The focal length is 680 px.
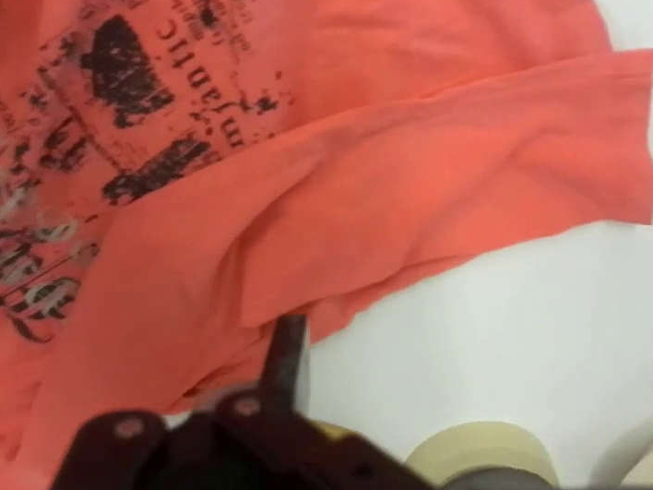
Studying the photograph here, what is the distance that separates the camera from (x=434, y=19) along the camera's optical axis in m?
0.333

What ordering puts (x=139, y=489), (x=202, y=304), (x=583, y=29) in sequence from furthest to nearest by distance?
1. (x=202, y=304)
2. (x=583, y=29)
3. (x=139, y=489)

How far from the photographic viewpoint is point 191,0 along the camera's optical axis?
0.328 m

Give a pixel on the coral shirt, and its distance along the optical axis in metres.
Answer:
[180, 248], 0.377 metres

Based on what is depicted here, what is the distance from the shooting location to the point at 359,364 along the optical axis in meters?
0.445

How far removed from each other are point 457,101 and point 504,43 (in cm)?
3.7

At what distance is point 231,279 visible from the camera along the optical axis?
1.301ft

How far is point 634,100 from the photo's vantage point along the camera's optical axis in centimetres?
34.3

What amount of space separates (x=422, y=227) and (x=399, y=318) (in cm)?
7.7

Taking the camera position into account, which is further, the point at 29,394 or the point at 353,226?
the point at 29,394

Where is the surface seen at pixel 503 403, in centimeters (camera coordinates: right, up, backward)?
(12.4, -11.2, -47.0)

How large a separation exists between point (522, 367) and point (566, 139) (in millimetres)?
169

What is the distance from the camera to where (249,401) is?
4.56 inches

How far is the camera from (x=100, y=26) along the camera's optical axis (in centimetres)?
33.5

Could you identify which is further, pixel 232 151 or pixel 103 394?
pixel 103 394

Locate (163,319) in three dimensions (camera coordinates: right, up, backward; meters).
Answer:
(-0.095, -0.044, -0.400)

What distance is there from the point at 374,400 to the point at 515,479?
110 mm

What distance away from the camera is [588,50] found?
1.109 ft
